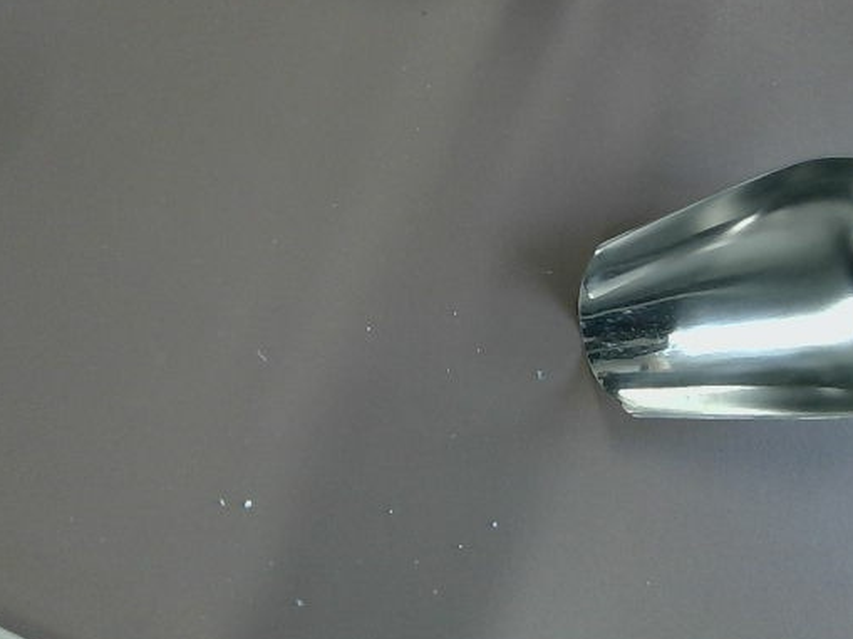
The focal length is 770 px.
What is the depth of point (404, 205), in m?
0.340
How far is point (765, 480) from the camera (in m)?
0.315
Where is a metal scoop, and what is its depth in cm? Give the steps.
Pixel: (811, 290)
Edge pixels: (820, 160), (820, 416)
Size in pixels = 416 - 160 = 256 px
Physical size ≈ 9.7 cm
Depth = focal length × physical size / size in pixels = 770 × 9.7 / 256 = 29.2 cm
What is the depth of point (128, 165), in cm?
34.8
